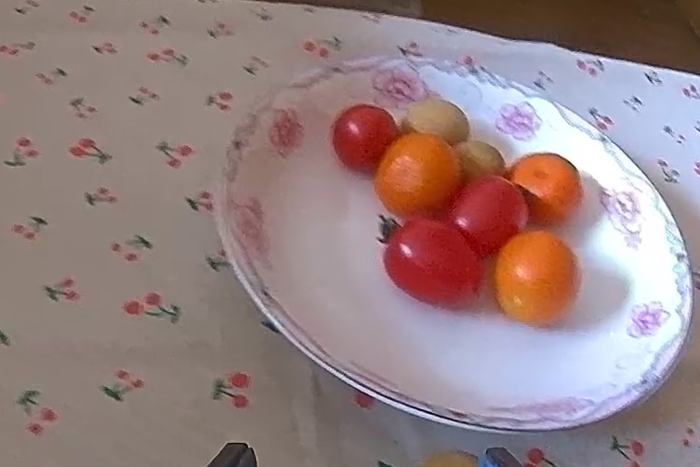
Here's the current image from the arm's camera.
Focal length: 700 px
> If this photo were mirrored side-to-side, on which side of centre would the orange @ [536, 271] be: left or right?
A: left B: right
A
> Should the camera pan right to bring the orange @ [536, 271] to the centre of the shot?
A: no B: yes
B
